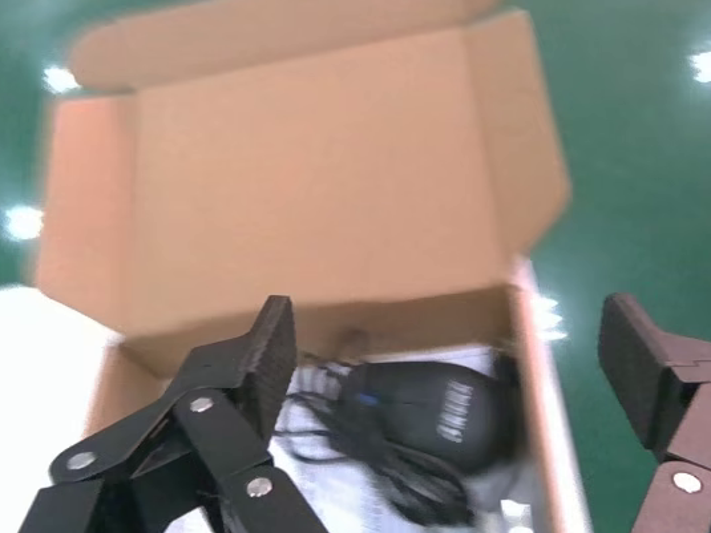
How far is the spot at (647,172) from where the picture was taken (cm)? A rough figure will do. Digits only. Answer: 34
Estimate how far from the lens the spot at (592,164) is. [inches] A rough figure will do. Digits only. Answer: 14
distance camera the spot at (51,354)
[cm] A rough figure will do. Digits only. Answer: 36
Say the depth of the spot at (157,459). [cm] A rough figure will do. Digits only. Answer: 10
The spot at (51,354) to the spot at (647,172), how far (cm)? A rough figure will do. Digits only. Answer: 38
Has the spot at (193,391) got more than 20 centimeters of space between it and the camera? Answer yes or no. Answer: no
